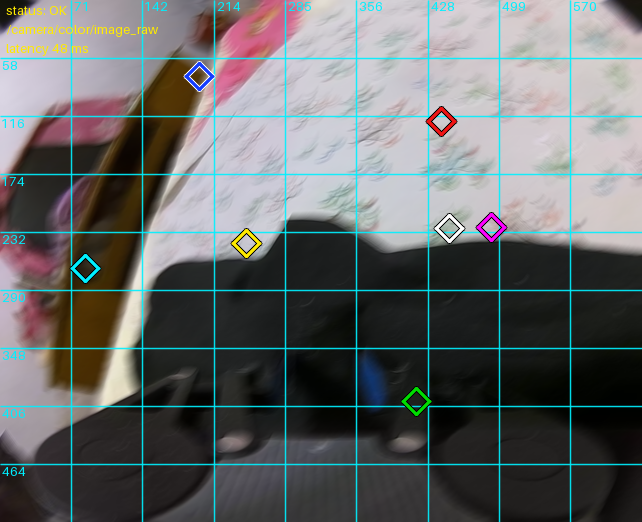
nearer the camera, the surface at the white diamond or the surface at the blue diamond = the surface at the white diamond
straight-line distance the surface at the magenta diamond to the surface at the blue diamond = 124.8 cm
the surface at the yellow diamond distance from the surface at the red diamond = 22.2 cm
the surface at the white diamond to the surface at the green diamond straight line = 13.0 cm
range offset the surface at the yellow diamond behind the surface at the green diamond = 23.2 cm
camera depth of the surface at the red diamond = 19.0 cm
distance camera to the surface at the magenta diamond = 15.4 cm
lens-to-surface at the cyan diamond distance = 71.4 cm
